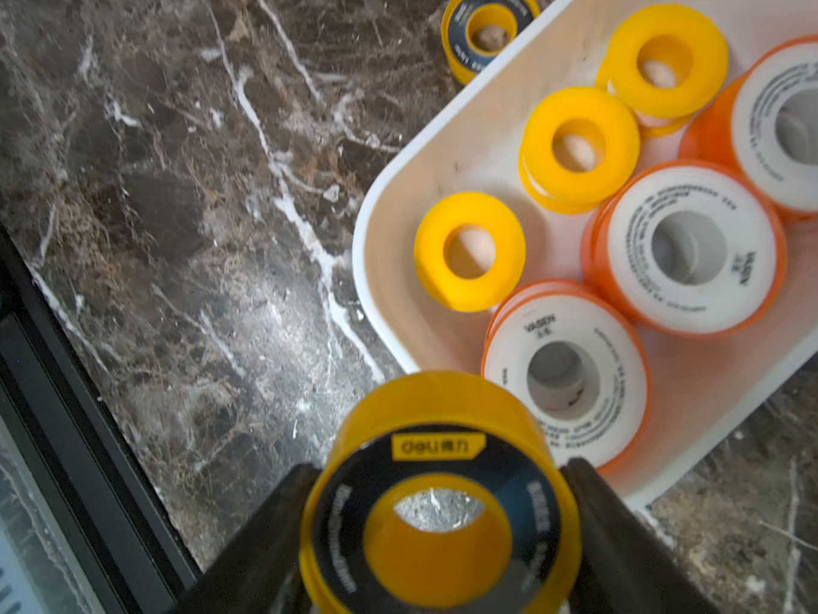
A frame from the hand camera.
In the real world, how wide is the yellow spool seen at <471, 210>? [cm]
About 5.7 cm.
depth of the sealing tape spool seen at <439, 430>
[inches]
About 2.9 in.
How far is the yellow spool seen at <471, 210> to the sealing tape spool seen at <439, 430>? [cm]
About 14.4 cm.
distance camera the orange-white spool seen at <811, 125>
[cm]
About 17.9 cm.
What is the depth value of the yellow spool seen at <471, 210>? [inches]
About 8.2 in.
